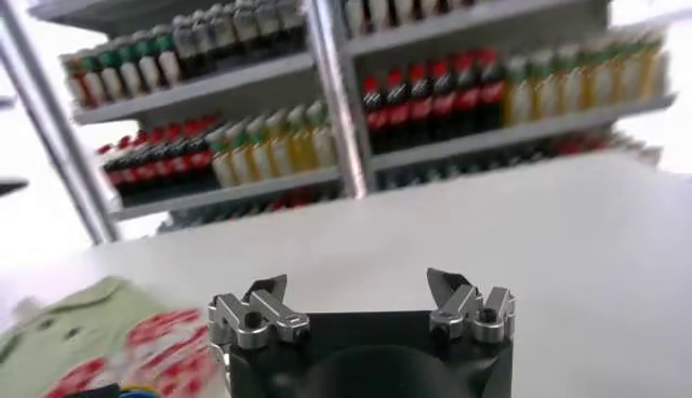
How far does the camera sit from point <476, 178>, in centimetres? roughly 61.0 cm
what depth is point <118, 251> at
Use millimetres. roughly 692 mm
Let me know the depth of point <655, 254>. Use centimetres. roughly 34.0 cm
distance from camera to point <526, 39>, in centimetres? roughly 129.3 cm
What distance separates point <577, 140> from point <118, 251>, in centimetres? roughly 134.5 cm
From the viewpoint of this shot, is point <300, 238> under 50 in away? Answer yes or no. yes
